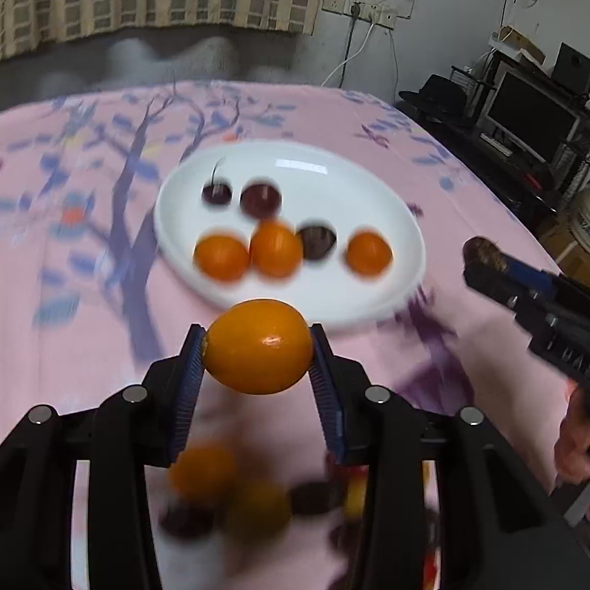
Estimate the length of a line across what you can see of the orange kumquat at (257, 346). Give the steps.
Physical size: about 3.5 cm
Edge pixels: (257, 299), (257, 395)
Size in pixels = 395 - 299 = 96 px
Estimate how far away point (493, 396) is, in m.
0.21
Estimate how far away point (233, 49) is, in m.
0.88
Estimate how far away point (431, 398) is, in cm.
20.7
